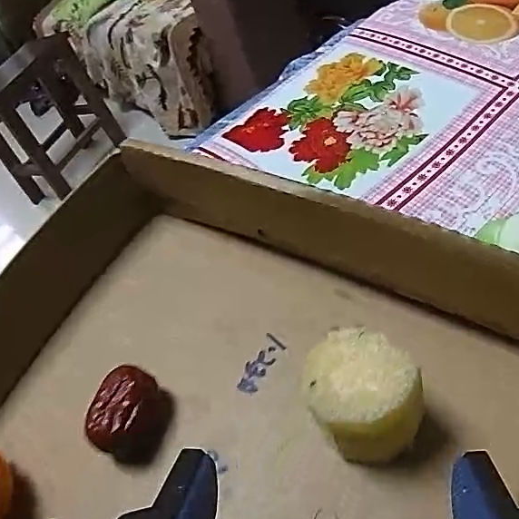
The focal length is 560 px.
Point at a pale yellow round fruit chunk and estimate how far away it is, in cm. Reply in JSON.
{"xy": [363, 384], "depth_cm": 14.3}
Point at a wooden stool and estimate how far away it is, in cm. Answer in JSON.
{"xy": [45, 60], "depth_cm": 146.6}
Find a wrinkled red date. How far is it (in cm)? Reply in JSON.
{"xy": [126, 416], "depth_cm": 17.1}
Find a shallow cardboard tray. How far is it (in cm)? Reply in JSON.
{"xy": [177, 265], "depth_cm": 22.6}
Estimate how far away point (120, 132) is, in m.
1.784
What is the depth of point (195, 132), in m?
1.676
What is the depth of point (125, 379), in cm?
17.6
